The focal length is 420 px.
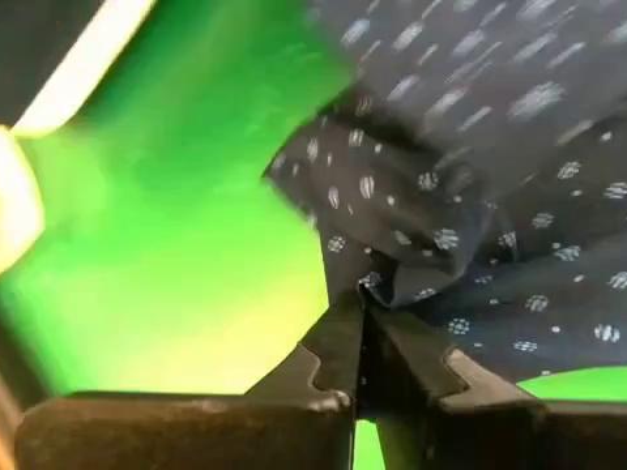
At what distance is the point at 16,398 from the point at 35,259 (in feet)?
0.204

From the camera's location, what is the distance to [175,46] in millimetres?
176

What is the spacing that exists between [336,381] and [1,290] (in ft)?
0.692

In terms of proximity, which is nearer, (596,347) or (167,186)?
(596,347)

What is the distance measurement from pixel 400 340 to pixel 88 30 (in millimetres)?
154

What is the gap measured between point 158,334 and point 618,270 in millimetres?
163

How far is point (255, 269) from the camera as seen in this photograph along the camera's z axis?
16.2 centimetres

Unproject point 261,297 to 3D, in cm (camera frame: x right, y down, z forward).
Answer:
(-2.0, 2.4, 16.1)

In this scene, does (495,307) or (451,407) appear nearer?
(451,407)

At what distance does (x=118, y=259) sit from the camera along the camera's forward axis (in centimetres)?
18.2

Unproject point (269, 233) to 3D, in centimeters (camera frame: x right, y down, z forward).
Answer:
(-1.7, -0.1, 16.1)

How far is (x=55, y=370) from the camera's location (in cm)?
19.2

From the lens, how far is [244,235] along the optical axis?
0.538 ft

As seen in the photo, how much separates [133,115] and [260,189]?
0.228 feet

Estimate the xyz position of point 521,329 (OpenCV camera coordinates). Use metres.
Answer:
(0.057, 0.026, 0.116)

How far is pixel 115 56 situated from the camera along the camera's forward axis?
0.169 meters

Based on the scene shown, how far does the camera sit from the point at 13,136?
201 millimetres

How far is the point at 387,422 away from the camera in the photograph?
8.1 centimetres

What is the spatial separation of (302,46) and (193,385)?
5.48 inches

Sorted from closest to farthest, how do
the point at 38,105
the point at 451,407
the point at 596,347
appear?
the point at 451,407
the point at 596,347
the point at 38,105

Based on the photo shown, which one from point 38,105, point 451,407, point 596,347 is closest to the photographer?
point 451,407

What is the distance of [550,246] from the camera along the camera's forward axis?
11.9 cm
